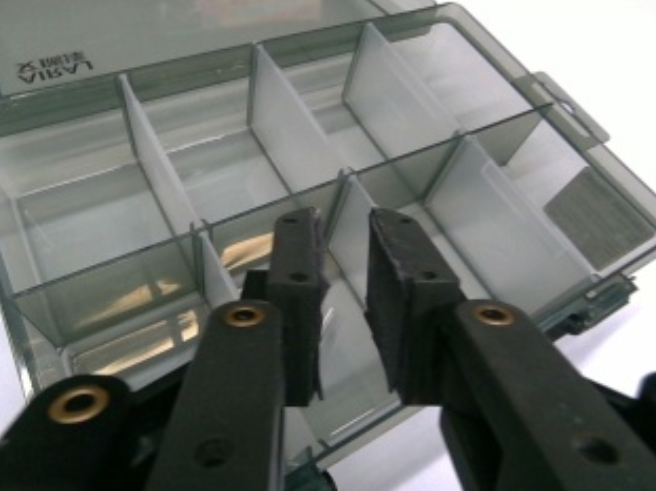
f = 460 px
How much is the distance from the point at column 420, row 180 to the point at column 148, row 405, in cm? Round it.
approx. 13 cm
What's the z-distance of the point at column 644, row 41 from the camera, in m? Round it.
approx. 0.30 m
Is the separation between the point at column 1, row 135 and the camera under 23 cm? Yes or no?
yes
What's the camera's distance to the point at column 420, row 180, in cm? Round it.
approx. 17 cm
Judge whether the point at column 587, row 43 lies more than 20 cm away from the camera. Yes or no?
yes
